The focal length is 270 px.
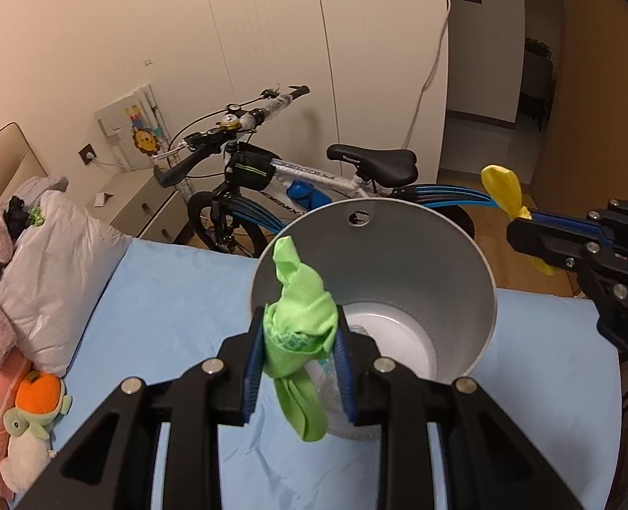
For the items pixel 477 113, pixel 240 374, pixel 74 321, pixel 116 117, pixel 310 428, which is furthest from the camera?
pixel 477 113

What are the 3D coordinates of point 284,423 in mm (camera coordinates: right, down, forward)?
(-45, 278, 387)

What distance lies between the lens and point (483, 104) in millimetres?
1864

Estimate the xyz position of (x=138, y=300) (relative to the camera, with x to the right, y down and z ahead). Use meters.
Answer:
(-0.442, 0.120, 0.581)

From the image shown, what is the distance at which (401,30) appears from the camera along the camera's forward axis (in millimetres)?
580

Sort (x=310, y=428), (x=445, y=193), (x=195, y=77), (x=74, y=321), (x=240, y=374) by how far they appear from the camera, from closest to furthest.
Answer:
(x=240, y=374) < (x=310, y=428) < (x=74, y=321) < (x=445, y=193) < (x=195, y=77)

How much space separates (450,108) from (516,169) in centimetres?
90.2

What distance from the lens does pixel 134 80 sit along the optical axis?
86.6 centimetres

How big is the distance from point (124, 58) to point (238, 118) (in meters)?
0.940

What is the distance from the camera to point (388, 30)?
1.949ft

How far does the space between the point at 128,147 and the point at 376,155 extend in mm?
1208

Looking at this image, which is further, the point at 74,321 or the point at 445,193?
the point at 445,193

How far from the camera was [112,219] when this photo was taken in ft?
2.926

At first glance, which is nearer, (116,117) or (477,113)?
(116,117)

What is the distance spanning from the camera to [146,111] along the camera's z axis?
0.933 metres

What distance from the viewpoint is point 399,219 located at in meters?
0.299

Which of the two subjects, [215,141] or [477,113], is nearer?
[215,141]

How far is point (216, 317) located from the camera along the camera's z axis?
535 millimetres

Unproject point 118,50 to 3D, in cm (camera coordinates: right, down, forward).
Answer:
(-88.0, -93.6, 72.7)

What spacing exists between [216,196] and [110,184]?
2.646 feet

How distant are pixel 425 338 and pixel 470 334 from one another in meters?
0.198

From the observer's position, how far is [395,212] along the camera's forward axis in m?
0.294

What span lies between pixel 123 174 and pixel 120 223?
435mm
